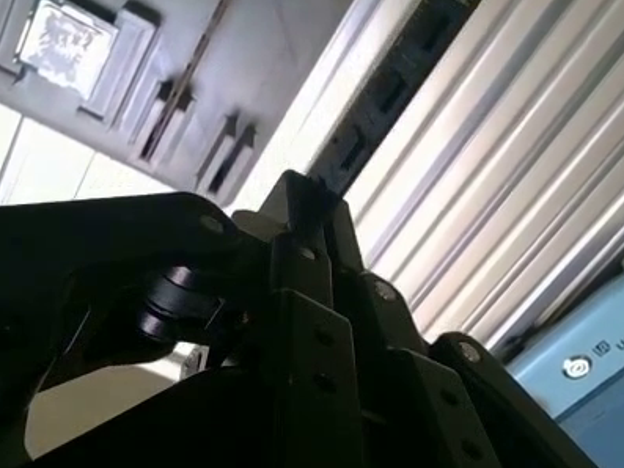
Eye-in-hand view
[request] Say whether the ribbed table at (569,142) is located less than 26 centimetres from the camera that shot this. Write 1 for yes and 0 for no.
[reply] 0
